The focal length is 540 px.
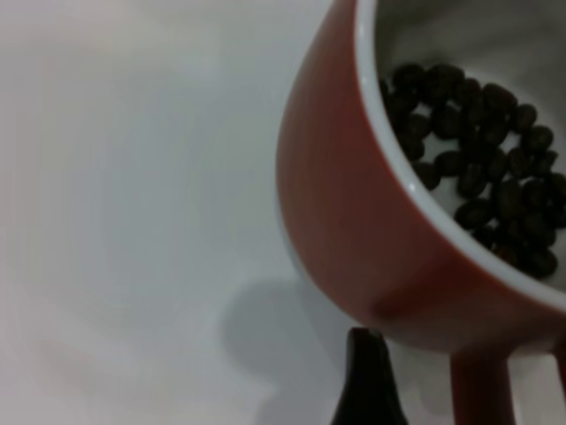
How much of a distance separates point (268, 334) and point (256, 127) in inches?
2.39

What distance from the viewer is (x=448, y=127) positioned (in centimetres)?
16.8

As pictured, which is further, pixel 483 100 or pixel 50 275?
pixel 483 100

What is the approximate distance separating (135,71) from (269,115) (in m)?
0.041

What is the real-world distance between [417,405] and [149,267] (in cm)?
8.7

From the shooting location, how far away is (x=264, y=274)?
0.155 m

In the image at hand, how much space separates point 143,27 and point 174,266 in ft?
0.235

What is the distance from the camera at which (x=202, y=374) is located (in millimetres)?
150

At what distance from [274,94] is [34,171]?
0.073 meters

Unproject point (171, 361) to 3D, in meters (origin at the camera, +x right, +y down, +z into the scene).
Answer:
(-0.030, 0.040, 0.150)

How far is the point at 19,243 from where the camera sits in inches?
5.95

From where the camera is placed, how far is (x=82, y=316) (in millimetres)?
150

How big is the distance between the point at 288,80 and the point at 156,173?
49 mm

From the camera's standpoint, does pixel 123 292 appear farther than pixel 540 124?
No

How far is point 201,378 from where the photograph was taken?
0.150m

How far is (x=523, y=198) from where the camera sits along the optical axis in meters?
0.167

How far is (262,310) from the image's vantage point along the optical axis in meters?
0.154

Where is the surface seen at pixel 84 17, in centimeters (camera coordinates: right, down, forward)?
(-5.7, -5.9, 16.1)

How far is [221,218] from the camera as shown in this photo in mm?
157

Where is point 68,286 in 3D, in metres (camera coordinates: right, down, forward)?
(-0.058, 0.019, 0.151)
